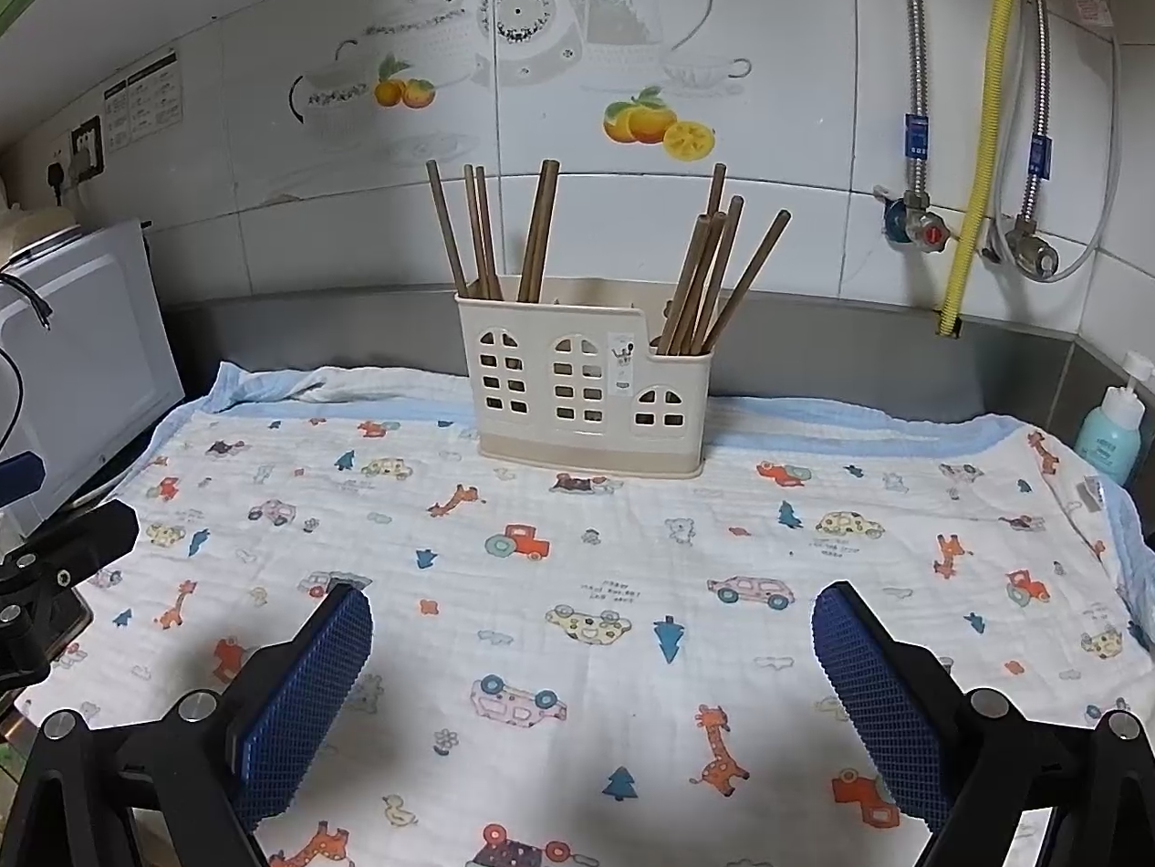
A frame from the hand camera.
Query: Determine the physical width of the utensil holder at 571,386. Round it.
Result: Approx. 19 centimetres
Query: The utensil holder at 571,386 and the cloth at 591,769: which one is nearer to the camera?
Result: The cloth
